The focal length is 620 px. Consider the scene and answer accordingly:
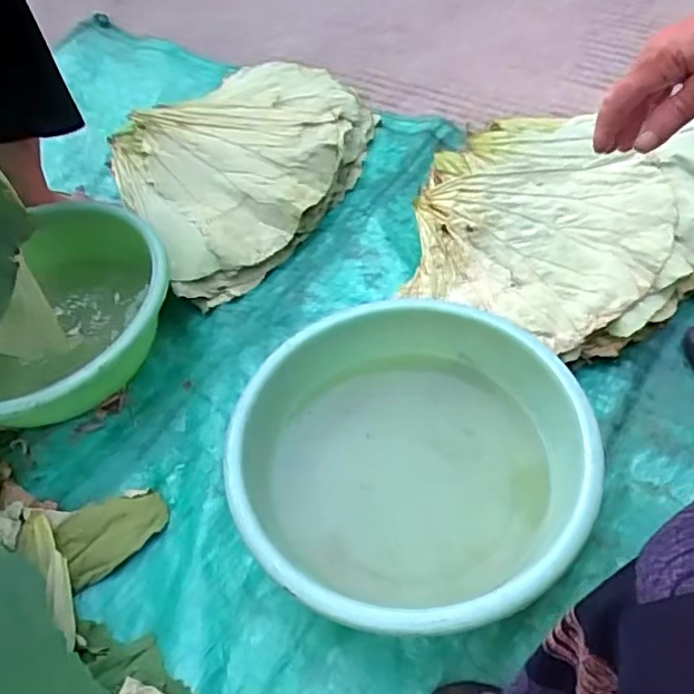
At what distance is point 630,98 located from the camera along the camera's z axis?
1.413ft

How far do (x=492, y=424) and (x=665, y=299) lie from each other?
0.262 meters

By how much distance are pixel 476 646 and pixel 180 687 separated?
265 millimetres

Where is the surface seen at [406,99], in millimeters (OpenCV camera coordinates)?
(112, -465, 1174)

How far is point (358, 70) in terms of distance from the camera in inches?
49.70

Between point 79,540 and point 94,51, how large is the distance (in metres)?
1.163

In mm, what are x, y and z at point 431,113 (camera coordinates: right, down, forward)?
(155, -429, 1146)

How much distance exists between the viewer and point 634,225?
2.586ft

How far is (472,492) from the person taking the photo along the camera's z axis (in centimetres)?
65.4

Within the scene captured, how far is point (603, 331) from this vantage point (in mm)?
724

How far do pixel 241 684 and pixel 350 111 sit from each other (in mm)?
891

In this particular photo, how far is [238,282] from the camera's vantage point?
86.5 centimetres

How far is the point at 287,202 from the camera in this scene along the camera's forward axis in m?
0.900

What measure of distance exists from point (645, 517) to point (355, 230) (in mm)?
540

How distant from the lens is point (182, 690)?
0.547 meters

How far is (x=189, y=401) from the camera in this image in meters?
0.748

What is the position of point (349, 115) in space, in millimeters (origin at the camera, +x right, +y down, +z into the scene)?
(5, -397, 1070)

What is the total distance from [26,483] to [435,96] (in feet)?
3.091

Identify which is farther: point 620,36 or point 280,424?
point 620,36

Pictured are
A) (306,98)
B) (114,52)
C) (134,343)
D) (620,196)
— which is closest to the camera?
(134,343)

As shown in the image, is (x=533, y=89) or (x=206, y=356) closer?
(x=206, y=356)

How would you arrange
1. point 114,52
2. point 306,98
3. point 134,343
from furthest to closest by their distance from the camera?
1. point 114,52
2. point 306,98
3. point 134,343
